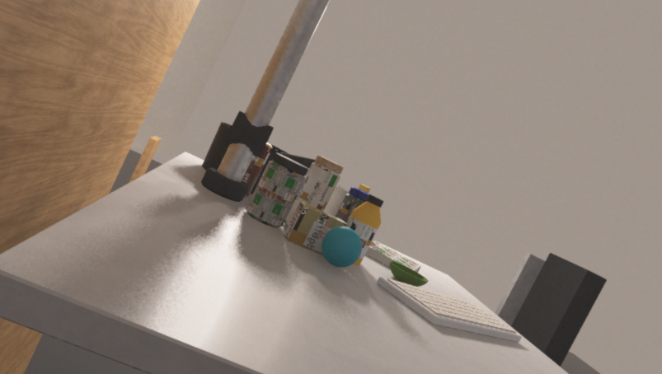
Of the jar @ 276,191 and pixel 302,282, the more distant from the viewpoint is the jar @ 276,191.
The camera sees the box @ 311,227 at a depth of 870 mm.
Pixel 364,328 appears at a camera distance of 596 mm.
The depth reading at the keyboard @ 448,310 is 854 mm.
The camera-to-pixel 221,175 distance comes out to 961 mm.
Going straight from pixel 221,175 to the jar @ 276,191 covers 131 mm.
